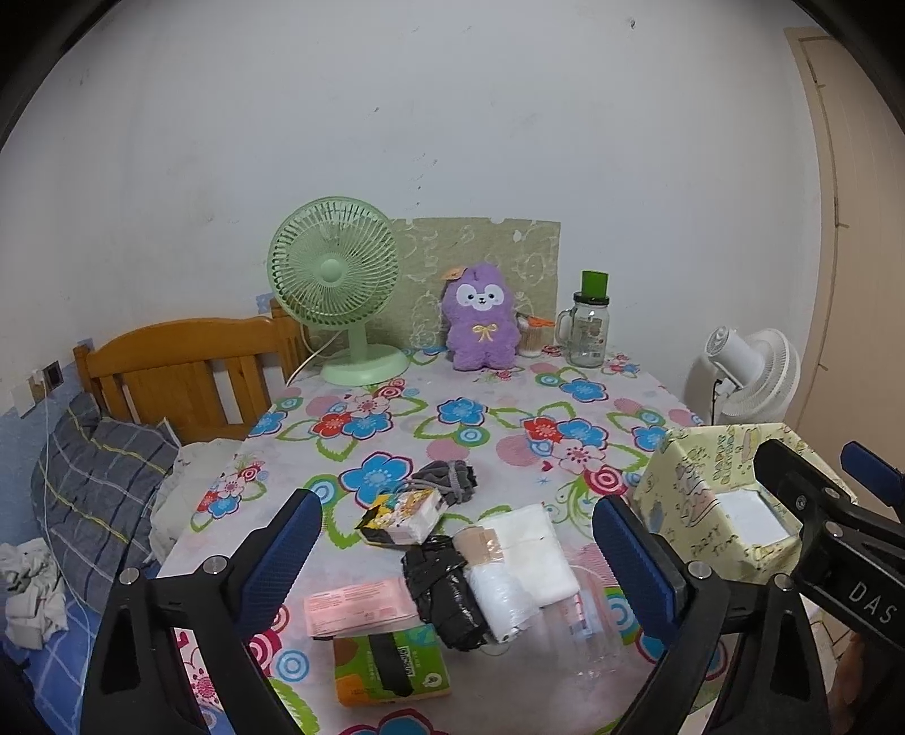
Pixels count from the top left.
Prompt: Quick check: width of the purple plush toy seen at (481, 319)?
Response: 5.3 inches

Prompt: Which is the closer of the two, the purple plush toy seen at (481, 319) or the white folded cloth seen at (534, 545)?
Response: the white folded cloth

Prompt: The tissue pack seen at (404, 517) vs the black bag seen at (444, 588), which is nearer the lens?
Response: the black bag

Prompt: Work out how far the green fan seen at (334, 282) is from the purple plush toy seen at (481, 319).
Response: 10.8 inches

